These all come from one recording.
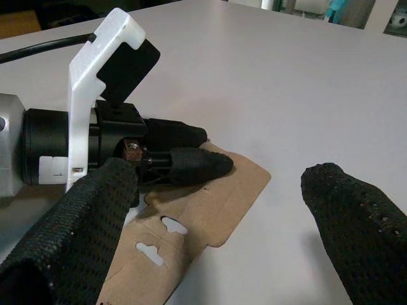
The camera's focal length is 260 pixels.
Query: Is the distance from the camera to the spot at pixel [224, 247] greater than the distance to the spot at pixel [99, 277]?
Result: Yes.
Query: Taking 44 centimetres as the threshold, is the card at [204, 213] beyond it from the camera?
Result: No.
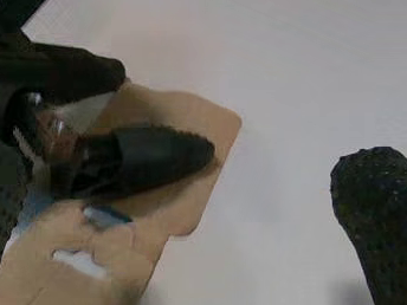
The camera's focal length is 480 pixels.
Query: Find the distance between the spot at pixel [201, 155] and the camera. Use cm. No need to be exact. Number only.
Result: 21
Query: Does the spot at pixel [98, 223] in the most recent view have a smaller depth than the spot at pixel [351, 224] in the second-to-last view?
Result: No.
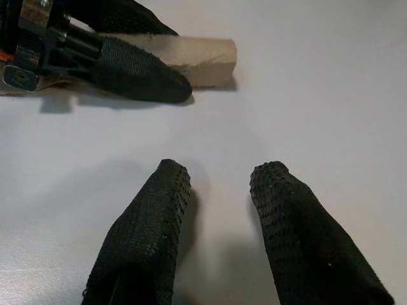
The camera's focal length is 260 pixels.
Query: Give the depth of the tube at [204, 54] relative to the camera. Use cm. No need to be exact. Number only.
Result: 15
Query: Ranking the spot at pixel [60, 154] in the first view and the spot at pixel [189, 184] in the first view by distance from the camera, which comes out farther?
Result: spot at pixel [189, 184] in the first view
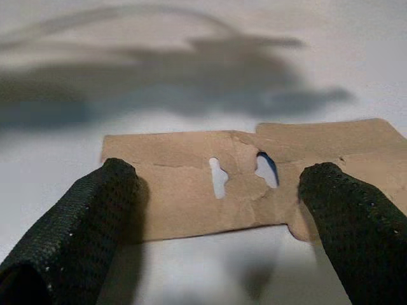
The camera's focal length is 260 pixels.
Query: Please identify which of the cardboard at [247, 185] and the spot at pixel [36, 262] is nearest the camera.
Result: spot at pixel [36, 262]
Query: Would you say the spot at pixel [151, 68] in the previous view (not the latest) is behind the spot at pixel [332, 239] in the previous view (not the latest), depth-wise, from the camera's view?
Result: Yes.
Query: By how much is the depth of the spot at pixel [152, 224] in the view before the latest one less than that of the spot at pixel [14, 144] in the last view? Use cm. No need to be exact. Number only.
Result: 5
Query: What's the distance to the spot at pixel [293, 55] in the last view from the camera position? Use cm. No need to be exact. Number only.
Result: 18
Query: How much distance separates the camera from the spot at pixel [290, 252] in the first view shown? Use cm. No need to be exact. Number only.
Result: 17
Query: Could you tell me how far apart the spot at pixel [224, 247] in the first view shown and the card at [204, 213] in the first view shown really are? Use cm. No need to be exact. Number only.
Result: 3
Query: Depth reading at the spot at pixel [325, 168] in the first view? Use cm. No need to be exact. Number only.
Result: 9
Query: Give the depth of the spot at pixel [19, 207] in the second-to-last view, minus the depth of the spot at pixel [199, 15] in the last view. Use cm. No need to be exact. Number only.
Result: -10
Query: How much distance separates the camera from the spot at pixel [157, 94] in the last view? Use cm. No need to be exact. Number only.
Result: 14
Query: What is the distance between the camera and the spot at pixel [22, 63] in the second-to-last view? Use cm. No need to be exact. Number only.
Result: 11
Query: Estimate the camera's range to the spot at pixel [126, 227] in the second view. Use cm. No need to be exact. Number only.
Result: 20
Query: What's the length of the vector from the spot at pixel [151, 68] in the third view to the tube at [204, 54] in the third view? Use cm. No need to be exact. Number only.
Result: 3
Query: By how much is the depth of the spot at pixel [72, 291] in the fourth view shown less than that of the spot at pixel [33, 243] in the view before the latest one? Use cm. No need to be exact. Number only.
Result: 4
